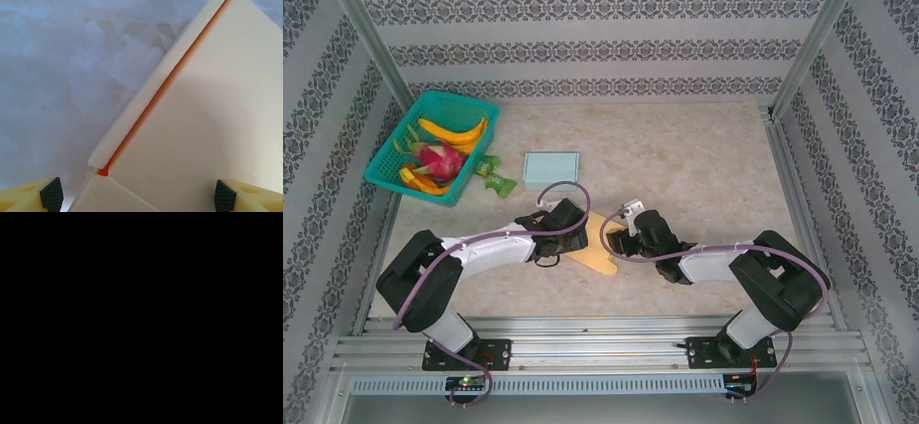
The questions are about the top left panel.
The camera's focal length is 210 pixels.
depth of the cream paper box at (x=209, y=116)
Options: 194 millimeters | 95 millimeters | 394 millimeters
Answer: 95 millimeters
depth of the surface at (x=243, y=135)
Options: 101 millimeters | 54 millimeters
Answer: 101 millimeters
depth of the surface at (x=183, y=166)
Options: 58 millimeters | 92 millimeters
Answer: 92 millimeters
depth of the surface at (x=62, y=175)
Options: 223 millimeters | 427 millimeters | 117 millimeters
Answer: 117 millimeters
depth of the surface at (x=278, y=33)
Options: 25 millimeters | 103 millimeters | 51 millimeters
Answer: 103 millimeters
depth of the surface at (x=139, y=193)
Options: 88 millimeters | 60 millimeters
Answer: 88 millimeters
